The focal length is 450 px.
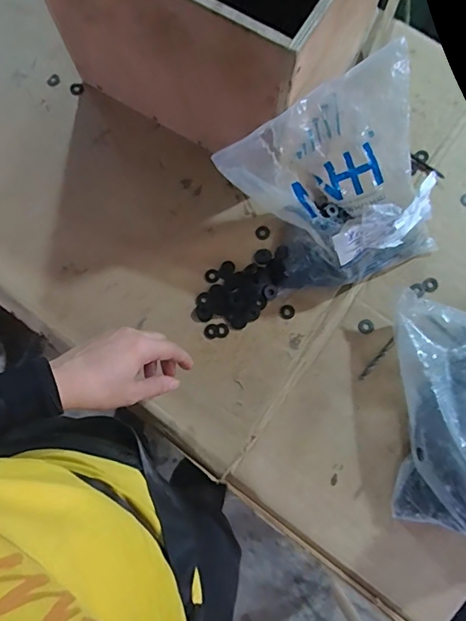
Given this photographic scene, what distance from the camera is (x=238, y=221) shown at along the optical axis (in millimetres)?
604

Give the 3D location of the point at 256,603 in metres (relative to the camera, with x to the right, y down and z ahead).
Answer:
(0.064, 0.796, 1.214)

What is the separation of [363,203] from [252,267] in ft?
0.53

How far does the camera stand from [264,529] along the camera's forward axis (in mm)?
1278

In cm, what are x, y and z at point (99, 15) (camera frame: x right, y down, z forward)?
(-14.6, -32.2, 48.9)

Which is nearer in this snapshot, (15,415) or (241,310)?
(15,415)

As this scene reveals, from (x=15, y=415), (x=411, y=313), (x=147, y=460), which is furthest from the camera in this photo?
(x=411, y=313)

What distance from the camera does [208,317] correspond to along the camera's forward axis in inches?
22.50

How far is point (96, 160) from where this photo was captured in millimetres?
630

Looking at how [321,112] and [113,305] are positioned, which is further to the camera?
[113,305]

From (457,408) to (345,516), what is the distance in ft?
0.58

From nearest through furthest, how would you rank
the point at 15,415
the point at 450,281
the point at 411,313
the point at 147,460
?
the point at 15,415 → the point at 147,460 → the point at 411,313 → the point at 450,281

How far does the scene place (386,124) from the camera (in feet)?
1.52

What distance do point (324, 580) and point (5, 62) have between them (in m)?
1.40

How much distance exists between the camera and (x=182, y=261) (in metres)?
0.59

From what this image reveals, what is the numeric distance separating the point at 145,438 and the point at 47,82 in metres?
0.96

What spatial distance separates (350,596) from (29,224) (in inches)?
48.49

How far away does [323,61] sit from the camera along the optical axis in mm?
473

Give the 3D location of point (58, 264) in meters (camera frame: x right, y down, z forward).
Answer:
(-0.228, -0.060, 0.586)

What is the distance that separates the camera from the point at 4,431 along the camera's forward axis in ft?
1.20

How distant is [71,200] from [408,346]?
47.9cm

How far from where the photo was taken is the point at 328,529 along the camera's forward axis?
0.51 metres

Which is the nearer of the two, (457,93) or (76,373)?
(76,373)
